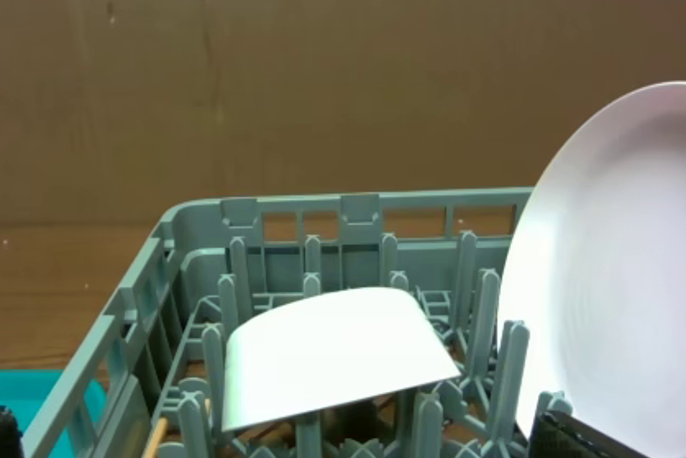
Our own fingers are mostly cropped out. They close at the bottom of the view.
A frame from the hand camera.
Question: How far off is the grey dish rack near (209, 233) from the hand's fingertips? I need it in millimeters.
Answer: 345

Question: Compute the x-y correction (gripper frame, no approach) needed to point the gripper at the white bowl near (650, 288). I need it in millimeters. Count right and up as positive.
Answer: 181, -55

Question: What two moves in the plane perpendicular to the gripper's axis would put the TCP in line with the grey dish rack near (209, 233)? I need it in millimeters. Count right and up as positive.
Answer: -54, -103

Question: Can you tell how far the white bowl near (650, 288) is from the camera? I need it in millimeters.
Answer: 255

